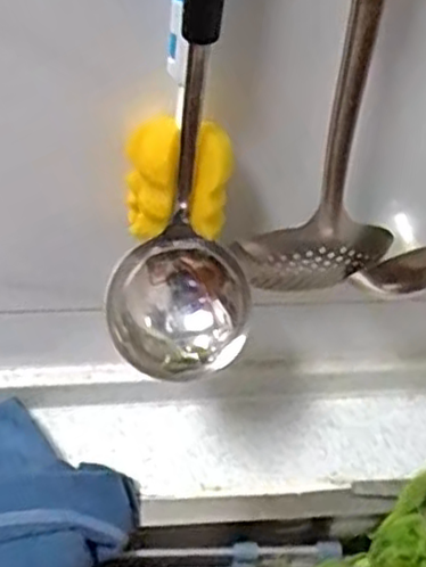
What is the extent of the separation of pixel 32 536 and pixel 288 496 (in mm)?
192

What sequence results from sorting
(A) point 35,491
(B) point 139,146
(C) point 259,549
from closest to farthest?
(B) point 139,146, (A) point 35,491, (C) point 259,549

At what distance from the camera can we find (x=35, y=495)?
53.9cm

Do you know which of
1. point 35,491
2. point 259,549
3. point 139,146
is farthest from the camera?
point 259,549

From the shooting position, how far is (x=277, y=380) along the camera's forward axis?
2.155ft

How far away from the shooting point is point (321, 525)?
0.617 meters

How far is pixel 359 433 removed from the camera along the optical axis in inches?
25.73

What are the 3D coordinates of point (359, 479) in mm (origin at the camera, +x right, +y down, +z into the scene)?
(111, 148, 630)

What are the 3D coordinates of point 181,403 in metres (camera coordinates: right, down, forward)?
(-0.025, 0.094, 0.653)

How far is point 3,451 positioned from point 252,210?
248mm

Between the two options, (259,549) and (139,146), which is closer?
(139,146)

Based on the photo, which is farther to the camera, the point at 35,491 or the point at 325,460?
the point at 325,460

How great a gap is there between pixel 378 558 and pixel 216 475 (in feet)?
0.424

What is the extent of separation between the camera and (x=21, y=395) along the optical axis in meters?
0.629

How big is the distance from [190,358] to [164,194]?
9.9 cm

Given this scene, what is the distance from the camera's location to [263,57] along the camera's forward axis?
451 millimetres

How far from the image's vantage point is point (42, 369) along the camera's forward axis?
0.622m

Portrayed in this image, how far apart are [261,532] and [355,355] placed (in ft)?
0.504

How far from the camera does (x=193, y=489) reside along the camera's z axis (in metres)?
0.614

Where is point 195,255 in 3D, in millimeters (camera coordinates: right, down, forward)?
(-10, -17, 472)

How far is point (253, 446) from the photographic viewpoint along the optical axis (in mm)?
640

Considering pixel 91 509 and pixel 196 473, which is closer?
pixel 91 509

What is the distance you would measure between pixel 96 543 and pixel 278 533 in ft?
0.458
